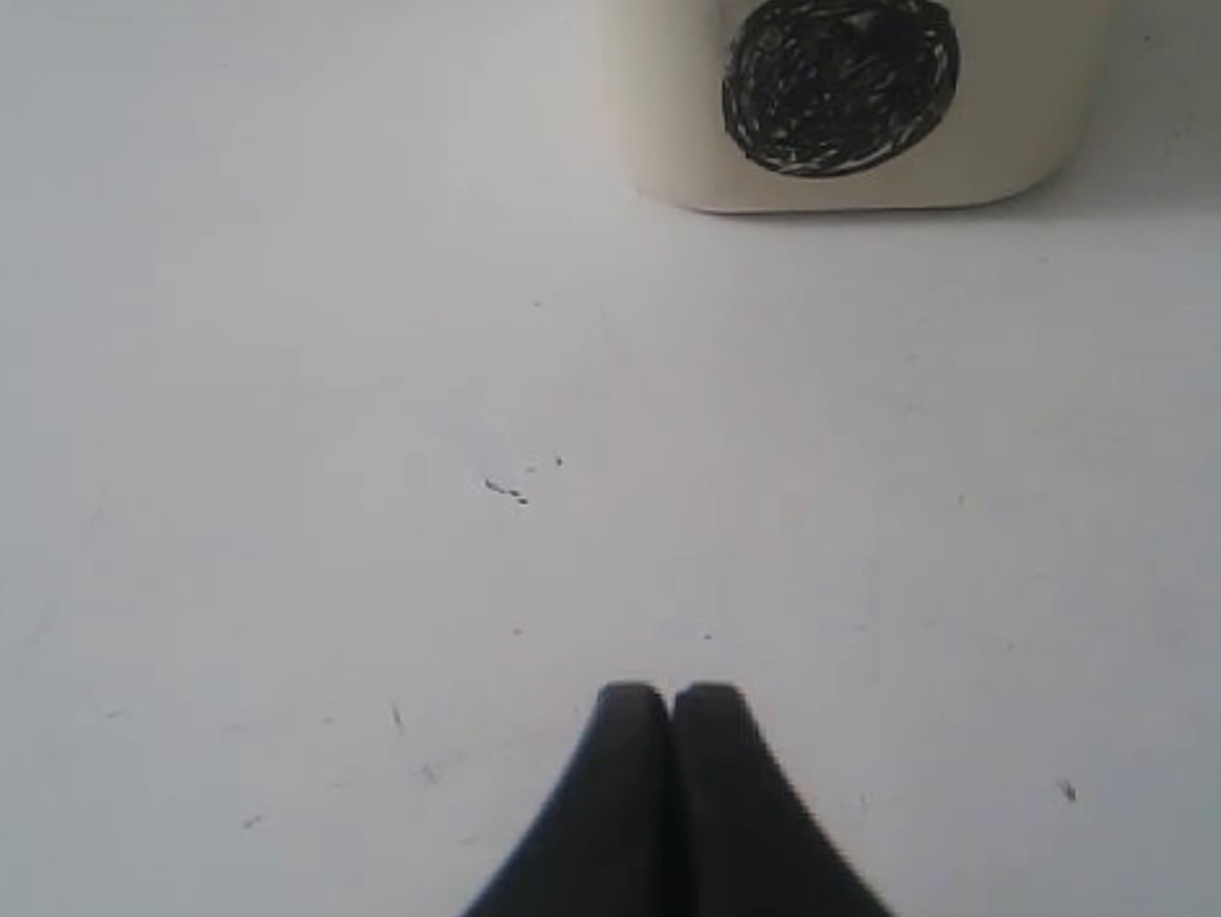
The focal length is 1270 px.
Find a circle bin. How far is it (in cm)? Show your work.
Location: (824, 37)
Edges: (596, 40), (1102, 40)
Apparent size = 1102 − 596 = 506 px
Actual size ≈ 14.2 cm
Depth = focal length × actual size ÷ apparent size = 1270 × 14.2 ÷ 506 = 35.6 cm
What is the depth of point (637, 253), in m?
0.395
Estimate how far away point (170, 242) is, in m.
0.409
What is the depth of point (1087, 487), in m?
0.313
